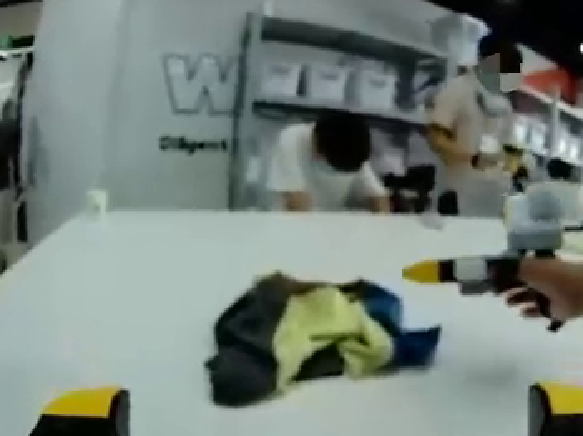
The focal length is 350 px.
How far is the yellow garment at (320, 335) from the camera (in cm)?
39.5
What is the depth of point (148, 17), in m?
2.031
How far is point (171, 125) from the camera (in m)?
2.371
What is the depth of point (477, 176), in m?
1.535
